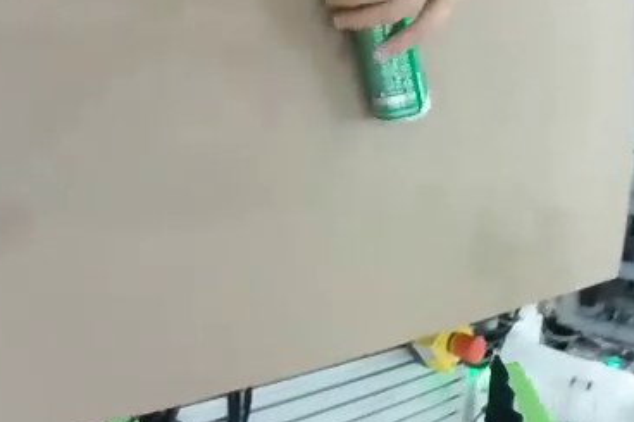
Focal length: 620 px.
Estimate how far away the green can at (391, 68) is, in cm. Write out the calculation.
True size ≈ 8.3 cm
Endpoints: (381, 27), (404, 119)
Size in pixels = √((404 - 381)² + (119 - 27)²) = 95 px
Distance = focal length × true size / size in pixels = 620 × 8.3 / 95 = 54.2 cm
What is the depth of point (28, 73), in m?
0.354
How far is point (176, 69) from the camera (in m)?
0.420
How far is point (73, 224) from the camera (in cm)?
39.5
